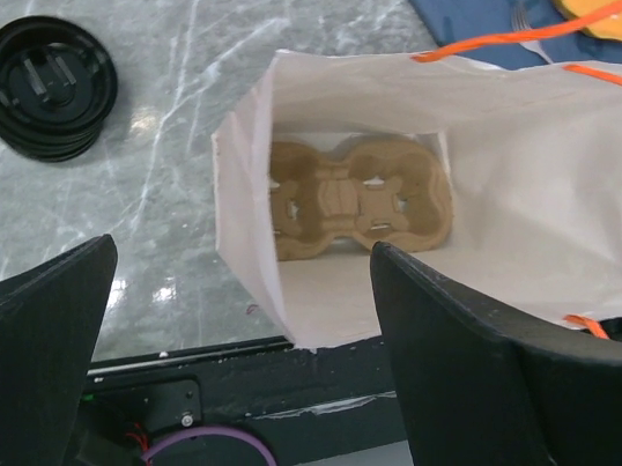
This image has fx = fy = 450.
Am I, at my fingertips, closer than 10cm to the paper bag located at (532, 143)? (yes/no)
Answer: no
